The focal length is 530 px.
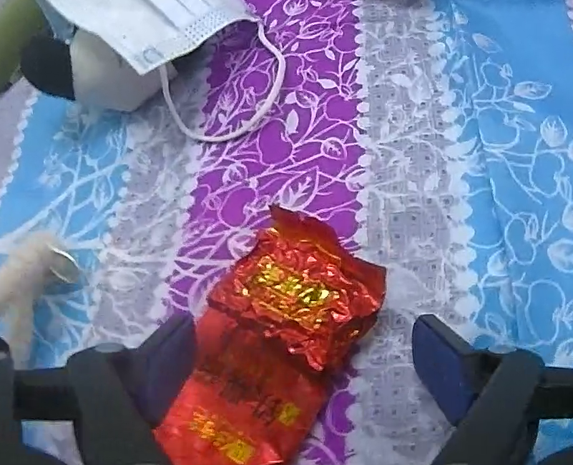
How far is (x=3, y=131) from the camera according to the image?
11.20 inches

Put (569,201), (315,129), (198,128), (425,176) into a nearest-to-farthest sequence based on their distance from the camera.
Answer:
(569,201)
(425,176)
(315,129)
(198,128)

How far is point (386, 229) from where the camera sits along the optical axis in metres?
0.19

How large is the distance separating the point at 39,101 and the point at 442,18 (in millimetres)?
233

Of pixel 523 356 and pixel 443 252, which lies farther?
pixel 443 252

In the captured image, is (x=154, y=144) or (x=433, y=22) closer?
(x=433, y=22)

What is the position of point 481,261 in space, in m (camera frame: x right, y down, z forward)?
(0.067, 0.010, 0.174)

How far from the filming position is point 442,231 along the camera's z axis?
7.24 inches

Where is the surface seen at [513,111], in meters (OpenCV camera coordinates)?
(0.090, -0.047, 0.193)

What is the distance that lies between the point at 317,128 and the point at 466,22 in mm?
87

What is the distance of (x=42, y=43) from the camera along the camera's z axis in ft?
0.78

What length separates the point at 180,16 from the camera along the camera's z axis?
228mm

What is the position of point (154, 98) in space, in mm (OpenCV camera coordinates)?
(-69, -70, 266)

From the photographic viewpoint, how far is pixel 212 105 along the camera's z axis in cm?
25.1

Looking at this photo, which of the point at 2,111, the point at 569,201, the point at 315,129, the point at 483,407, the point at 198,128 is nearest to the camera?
the point at 483,407

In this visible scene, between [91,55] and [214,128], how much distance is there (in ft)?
0.23

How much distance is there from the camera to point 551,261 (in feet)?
0.54

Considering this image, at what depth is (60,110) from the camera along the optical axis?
0.933ft

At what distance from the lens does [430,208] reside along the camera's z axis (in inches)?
7.44

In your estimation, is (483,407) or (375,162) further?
(375,162)

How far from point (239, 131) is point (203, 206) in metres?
0.04

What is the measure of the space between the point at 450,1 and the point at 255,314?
0.18m

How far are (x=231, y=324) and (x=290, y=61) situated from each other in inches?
5.70
